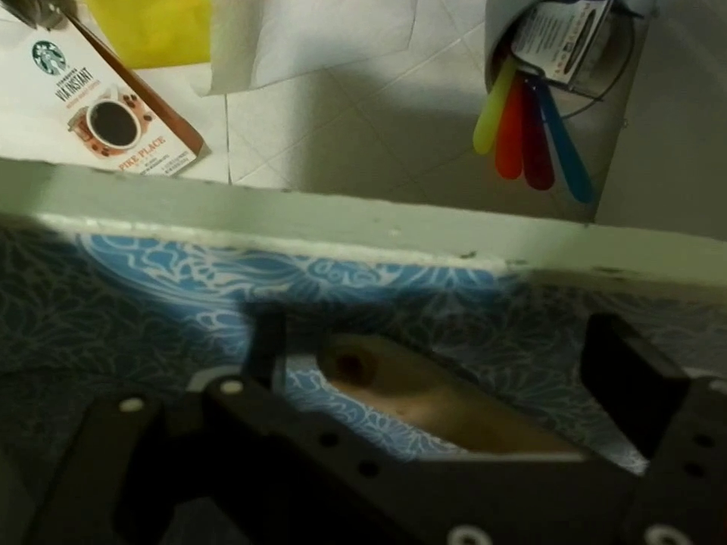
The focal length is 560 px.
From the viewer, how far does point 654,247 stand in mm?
164

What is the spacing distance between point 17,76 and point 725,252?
530 mm

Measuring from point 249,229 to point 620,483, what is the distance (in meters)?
0.096

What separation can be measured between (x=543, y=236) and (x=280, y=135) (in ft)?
1.365

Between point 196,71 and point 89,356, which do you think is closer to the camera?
point 89,356

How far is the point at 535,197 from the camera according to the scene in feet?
1.977

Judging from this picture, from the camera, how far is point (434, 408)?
0.571 feet

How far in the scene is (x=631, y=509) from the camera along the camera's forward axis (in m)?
0.077

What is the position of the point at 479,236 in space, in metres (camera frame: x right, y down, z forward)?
(0.031, -0.010, 0.154)

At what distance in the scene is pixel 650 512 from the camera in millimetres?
76

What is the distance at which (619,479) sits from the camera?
9.4cm

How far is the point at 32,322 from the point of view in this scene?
158 mm

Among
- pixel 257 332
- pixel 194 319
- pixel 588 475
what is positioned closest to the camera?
pixel 588 475

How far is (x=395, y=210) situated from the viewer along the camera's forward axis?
0.154 metres

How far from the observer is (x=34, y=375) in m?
0.178

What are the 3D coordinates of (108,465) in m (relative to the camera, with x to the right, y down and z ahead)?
(-0.042, 0.032, 0.088)

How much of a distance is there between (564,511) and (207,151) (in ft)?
1.693

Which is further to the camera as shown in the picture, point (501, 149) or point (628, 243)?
point (501, 149)

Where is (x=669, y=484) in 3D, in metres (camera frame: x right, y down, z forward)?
(0.044, 0.030, 0.083)

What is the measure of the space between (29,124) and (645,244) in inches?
20.85

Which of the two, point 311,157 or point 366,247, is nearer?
point 366,247

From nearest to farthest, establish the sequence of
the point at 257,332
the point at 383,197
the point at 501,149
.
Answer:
1. the point at 257,332
2. the point at 501,149
3. the point at 383,197

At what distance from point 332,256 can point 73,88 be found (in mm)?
436
